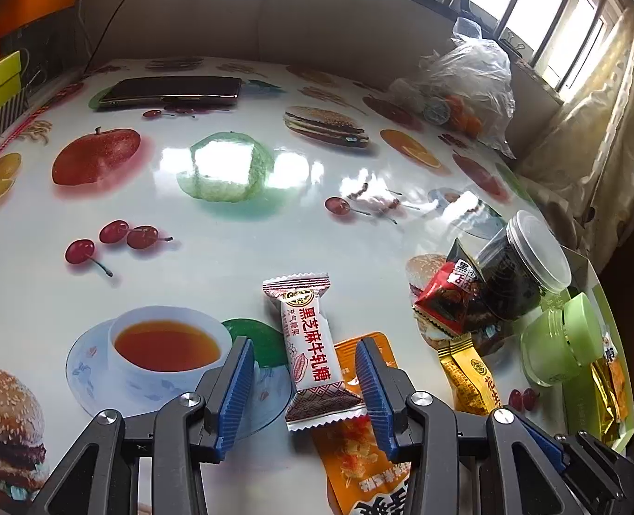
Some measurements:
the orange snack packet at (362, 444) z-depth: 0.11 meters.
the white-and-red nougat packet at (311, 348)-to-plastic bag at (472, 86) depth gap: 0.23 meters.
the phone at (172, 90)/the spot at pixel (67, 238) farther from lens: The phone at (172, 90).
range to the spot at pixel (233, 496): 0.08 meters.
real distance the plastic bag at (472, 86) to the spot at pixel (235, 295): 0.46 meters.
